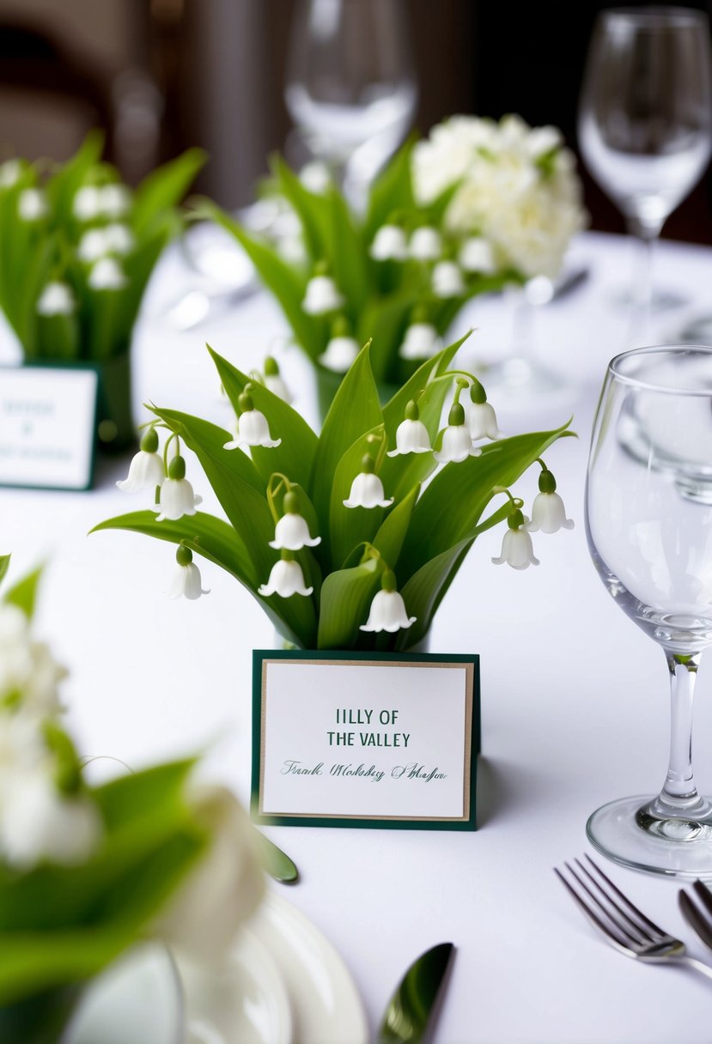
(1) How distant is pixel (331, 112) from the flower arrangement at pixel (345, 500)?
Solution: About 80.1 centimetres.
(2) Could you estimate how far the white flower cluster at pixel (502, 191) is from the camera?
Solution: About 121.0 centimetres.
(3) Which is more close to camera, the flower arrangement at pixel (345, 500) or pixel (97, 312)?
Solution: The flower arrangement at pixel (345, 500).
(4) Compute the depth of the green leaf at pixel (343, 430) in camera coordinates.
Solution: About 80.8 centimetres.
